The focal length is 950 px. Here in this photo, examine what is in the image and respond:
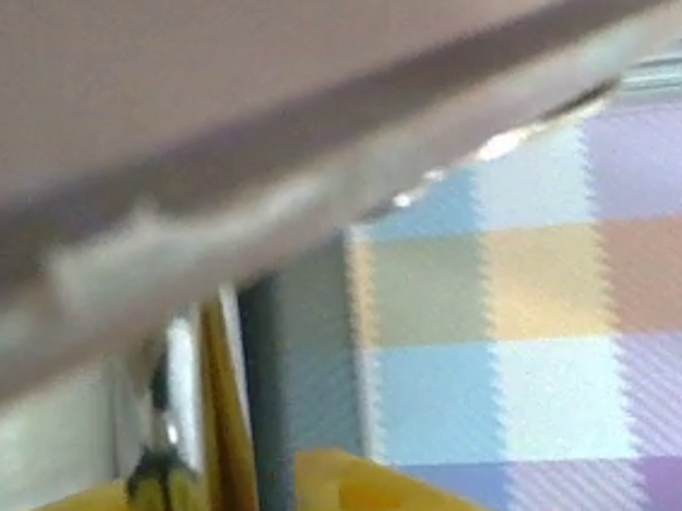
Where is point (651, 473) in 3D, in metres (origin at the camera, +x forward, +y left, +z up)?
(0.694, -0.210, -0.147)

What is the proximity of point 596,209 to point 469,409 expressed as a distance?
0.18 m

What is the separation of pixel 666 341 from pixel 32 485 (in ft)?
1.75

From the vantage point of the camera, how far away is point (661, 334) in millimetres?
722

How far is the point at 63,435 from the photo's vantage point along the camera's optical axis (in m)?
0.33

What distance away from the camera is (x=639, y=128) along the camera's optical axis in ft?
2.54

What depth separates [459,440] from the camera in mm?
717

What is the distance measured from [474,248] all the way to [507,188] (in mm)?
57

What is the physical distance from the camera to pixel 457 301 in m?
0.75

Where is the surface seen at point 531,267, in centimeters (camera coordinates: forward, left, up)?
(75.0, -14.4, -0.7)

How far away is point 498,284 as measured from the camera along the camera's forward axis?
74.9 cm

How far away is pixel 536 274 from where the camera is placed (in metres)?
0.75

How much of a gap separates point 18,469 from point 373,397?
18.02 inches

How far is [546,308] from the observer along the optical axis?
73.9 cm

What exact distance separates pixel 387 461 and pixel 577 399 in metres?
0.14

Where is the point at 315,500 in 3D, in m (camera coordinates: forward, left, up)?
(0.083, 0.002, -0.021)

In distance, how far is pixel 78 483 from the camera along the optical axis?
34.3 centimetres
